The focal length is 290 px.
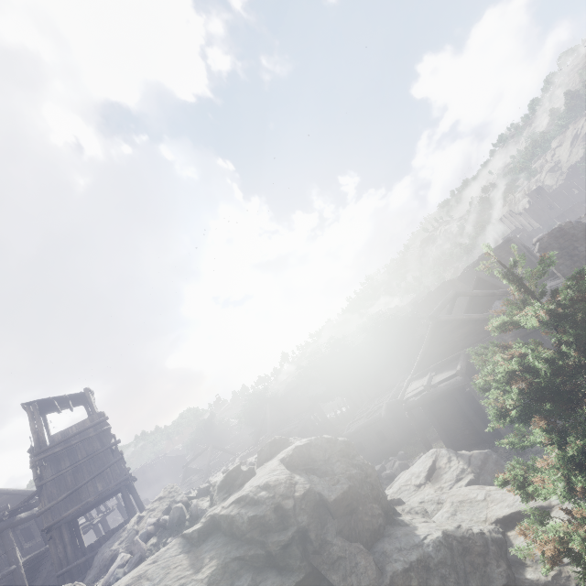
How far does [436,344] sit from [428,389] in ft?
9.96

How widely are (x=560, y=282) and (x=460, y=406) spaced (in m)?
10.1

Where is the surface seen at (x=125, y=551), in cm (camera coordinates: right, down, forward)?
(-641, 992, 1124)

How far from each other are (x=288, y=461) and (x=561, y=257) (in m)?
18.3

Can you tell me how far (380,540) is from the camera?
8859 mm

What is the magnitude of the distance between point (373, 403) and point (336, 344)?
1451 centimetres

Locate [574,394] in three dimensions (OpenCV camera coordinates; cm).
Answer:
(403, 145, 419)

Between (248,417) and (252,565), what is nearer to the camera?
(252,565)

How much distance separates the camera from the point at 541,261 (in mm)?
4773

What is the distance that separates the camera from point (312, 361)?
148 feet

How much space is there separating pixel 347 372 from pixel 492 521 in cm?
3513

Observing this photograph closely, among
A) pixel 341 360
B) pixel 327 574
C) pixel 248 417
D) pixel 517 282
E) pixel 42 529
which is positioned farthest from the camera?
pixel 248 417

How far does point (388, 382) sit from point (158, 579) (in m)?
44.9

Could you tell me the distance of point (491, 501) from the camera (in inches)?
403

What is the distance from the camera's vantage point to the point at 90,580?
38.2 feet

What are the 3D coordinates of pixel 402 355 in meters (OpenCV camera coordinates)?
(13.42, 7.69, 35.94)

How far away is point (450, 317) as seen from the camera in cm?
1784

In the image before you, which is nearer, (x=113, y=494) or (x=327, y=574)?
(x=327, y=574)

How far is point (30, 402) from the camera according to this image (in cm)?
1582

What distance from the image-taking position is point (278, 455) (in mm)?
10883

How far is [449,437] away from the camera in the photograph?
1920 cm

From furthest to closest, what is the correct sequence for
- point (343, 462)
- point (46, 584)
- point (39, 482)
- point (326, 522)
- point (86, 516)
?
point (86, 516)
point (46, 584)
point (39, 482)
point (343, 462)
point (326, 522)

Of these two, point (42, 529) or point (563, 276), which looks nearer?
point (42, 529)
